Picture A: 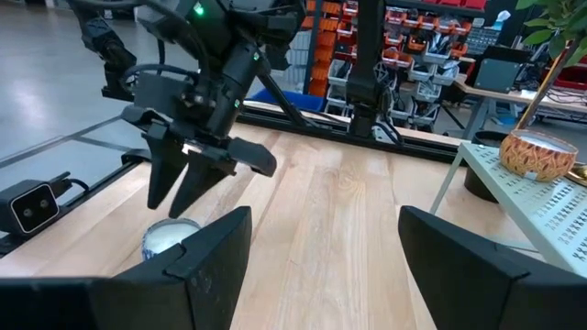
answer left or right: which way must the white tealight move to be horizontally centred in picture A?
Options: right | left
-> right
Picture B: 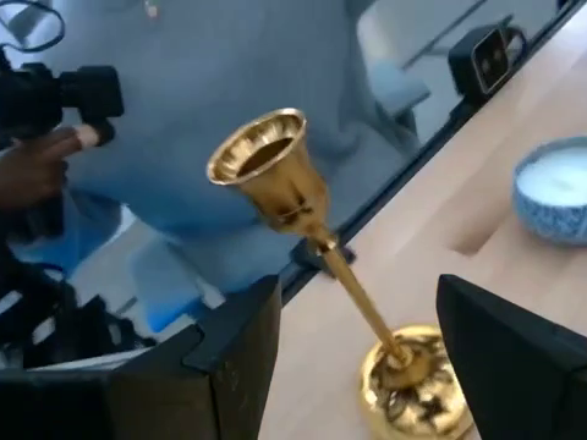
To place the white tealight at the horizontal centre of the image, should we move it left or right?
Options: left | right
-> left
